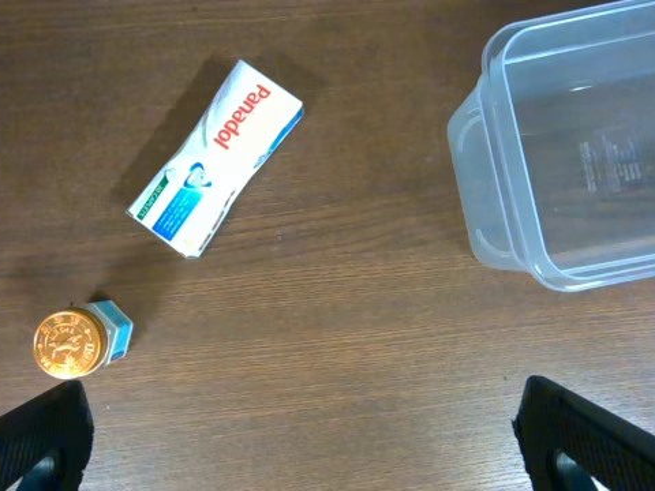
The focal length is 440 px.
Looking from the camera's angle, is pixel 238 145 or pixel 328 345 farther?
pixel 328 345

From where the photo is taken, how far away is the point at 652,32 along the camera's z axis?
0.831ft

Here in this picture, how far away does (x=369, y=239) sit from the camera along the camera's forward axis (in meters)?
0.306

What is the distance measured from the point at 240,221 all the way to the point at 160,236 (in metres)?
0.055

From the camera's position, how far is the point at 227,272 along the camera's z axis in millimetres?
298

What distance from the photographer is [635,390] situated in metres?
0.312

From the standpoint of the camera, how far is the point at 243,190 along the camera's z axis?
0.992 feet

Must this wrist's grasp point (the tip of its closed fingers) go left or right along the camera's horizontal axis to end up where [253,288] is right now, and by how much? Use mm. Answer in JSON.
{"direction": "left", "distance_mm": 45}

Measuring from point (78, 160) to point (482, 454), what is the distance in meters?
0.341

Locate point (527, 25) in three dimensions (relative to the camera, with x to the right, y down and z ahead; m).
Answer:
(0.096, -0.106, 0.216)

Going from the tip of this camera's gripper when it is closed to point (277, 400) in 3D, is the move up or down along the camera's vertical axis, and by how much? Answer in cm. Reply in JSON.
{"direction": "down", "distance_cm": 7.0}

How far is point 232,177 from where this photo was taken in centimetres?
27.3

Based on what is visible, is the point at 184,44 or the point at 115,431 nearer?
the point at 115,431

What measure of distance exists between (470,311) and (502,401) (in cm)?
6.5

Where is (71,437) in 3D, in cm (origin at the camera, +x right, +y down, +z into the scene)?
(-5.1, 3.8, 8.5)

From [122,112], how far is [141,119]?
0.047ft

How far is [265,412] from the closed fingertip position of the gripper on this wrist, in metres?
0.216

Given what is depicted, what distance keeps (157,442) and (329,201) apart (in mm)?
198

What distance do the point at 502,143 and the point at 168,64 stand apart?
0.749 feet

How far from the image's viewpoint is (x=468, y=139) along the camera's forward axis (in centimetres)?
28.4

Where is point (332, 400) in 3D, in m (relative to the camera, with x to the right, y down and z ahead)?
(0.003, 0.104, 0.297)

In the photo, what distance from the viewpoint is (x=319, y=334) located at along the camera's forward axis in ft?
0.982

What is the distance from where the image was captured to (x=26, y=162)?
0.294m

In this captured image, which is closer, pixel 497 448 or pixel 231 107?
pixel 231 107

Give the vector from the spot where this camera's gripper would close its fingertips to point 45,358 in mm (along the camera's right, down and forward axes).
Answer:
(-150, 28, 140)
